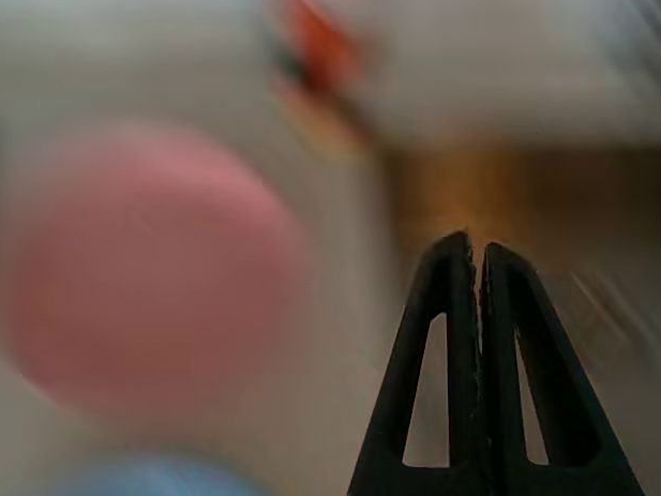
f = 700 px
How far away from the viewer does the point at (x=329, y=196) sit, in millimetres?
531

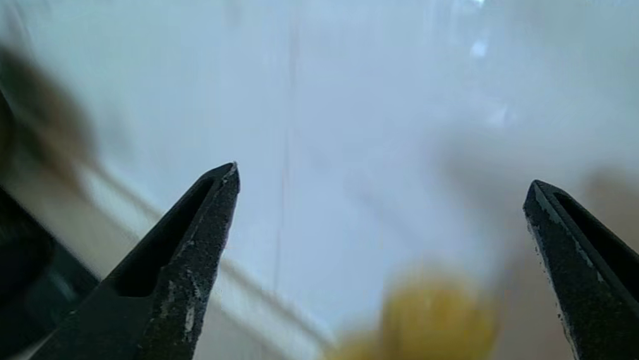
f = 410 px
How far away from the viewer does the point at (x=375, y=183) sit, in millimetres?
211

